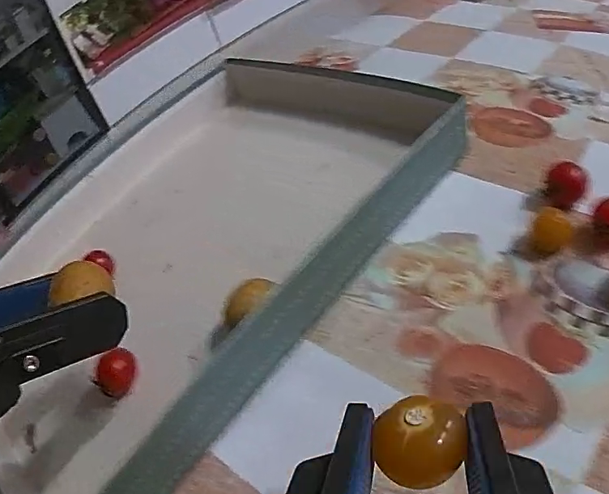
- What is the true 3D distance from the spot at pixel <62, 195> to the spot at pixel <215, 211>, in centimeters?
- 11.8 centimeters
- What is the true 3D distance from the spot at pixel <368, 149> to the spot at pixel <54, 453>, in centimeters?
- 23.3 centimeters
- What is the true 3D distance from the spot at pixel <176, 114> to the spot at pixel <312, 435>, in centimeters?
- 26.0 centimeters
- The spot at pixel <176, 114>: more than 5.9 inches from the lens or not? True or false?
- True
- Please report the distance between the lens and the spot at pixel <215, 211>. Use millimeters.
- 285 millimeters
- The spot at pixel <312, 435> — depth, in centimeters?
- 17.9 centimeters
